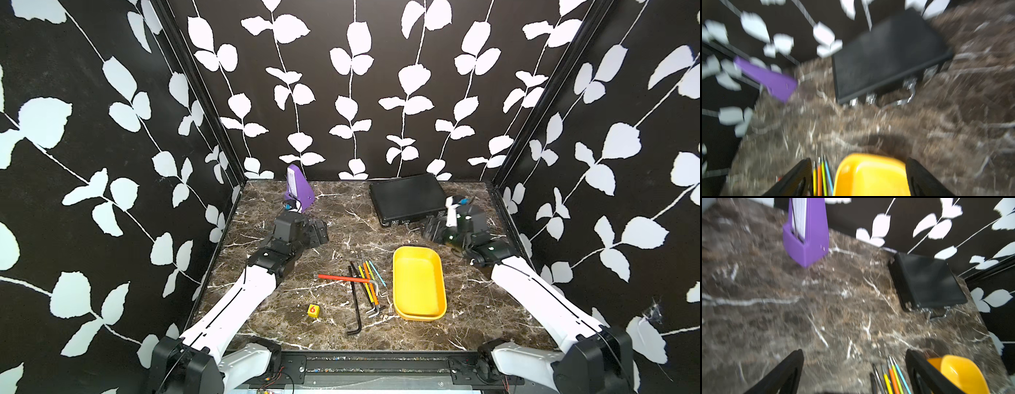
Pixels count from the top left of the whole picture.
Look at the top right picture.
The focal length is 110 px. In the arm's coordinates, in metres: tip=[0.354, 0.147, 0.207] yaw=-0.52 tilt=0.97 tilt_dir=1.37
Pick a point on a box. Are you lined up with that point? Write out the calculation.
Box: pixel (871, 175)
Spot straight below the gripper: (892, 157)
Gap right in the image ≈ -0.054 m
Gap up in the image ≈ -0.036 m
Image right, in the arm's axes = (cos(yaw), sin(yaw)) = (cos(-0.52), sin(-0.52)) = (0.868, -0.497)
Image up, in the arm's axes = (-sin(yaw), cos(yaw)) = (0.497, 0.868)
Move = gap right * image right + gap up * image up = -0.054 * (0.868, -0.497) + (-0.036) * (0.497, 0.868) = (-0.065, -0.004) m
New position = tip + move = (0.354, 0.147) + (-0.065, -0.004) = (0.289, 0.143) m
Distance to move = sqrt((-0.065)^2 + (-0.004)^2) = 0.065 m
Lined up (within 0.02 m)? 0.065 >= 0.02, so no
